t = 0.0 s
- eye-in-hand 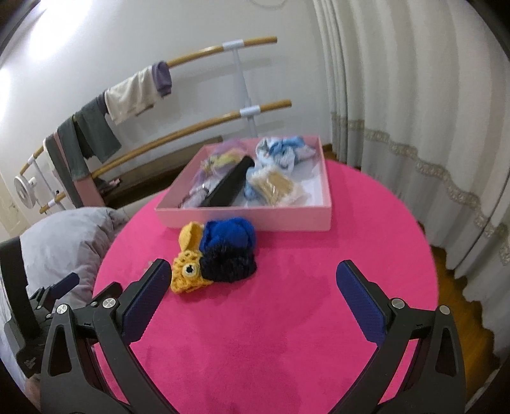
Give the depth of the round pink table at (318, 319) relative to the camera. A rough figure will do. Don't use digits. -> nineteen centimetres
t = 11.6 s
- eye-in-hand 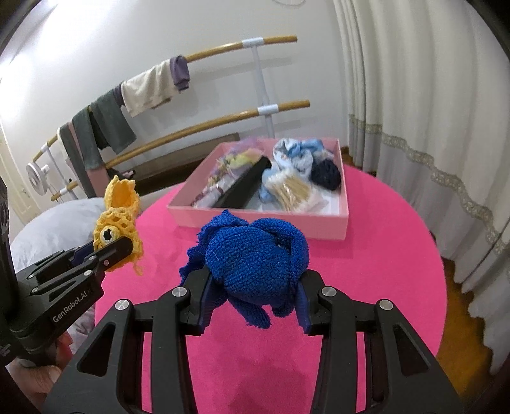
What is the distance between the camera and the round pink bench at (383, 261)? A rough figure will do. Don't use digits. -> twenty-two centimetres
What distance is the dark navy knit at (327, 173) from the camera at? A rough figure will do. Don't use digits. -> thirty-three centimetres
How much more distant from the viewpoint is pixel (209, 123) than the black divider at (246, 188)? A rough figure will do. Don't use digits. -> eighty-six centimetres
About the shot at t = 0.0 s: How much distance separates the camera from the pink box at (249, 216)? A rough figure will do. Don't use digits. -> twenty-nine centimetres
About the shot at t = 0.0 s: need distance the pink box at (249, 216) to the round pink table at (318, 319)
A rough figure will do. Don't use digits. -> seventeen centimetres
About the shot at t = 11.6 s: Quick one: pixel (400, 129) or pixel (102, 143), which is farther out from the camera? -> pixel (102, 143)
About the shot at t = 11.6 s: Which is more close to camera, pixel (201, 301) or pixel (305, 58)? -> pixel (201, 301)
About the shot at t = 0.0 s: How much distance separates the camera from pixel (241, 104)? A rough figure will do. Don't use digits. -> one hundred fifty-one centimetres
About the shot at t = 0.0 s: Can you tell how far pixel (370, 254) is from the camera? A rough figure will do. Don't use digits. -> twenty-three centimetres
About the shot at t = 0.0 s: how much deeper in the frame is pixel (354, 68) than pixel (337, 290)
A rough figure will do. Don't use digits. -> seventy-eight centimetres
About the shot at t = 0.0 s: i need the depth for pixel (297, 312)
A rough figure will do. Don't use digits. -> twenty centimetres
